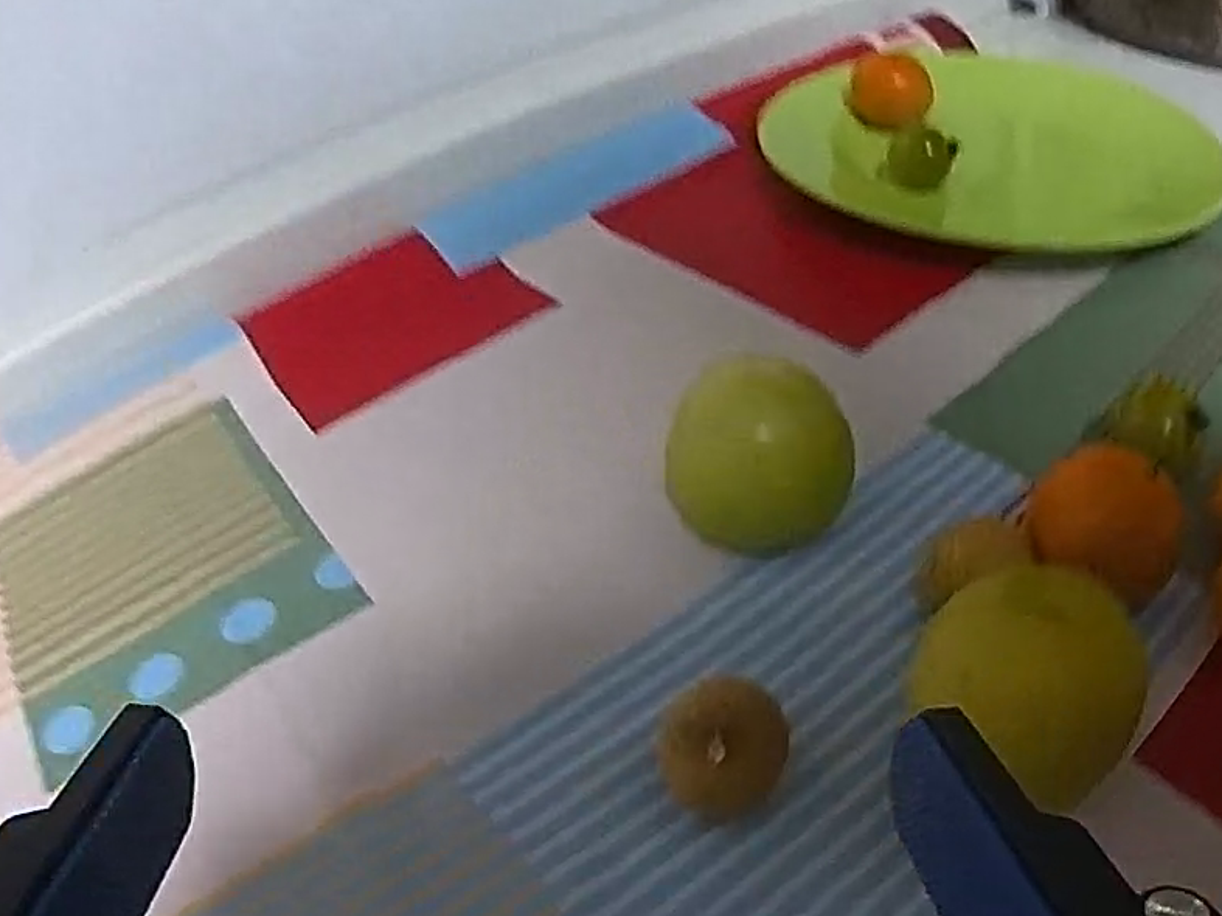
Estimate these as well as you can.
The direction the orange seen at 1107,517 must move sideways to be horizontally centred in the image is left.
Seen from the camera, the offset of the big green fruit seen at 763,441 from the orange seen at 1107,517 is 7.3 cm left, 1.7 cm up and 3.7 cm forward.
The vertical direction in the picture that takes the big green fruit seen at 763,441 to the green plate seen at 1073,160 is up.
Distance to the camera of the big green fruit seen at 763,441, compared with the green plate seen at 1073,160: closer.
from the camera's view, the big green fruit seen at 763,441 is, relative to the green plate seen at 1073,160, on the left.
